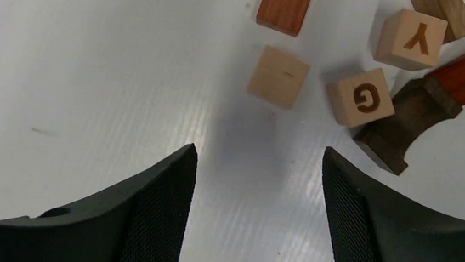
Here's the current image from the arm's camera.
Does the tan cube at (412, 35) measure over 0.02 m across? Return JSON.
Answer:
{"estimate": true}
Which direction, right or left, gets the tan cube at (412, 35) over to the tan block at (280, 74)? Return JSON.
Answer:
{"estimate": "left"}
With an aperture of 0.065 m, is the gripper too narrow for the tan block at (280, 74)? Return JSON.
Answer:
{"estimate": false}
